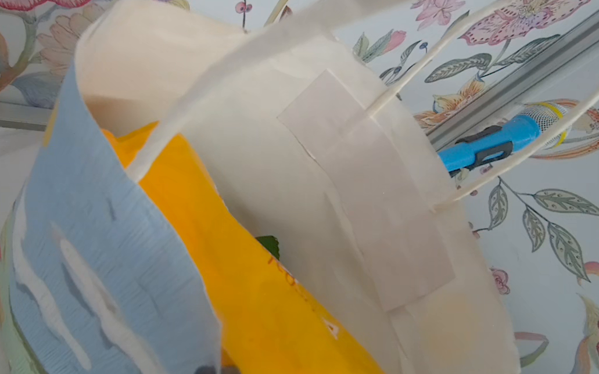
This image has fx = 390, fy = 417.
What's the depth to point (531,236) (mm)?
That's 759 millimetres.
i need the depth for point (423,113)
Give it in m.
0.776 metres.
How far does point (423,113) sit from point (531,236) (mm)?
260 millimetres
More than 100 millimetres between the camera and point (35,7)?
Yep
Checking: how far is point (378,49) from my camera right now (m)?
Depth: 0.578 metres.
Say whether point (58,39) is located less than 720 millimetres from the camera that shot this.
Yep
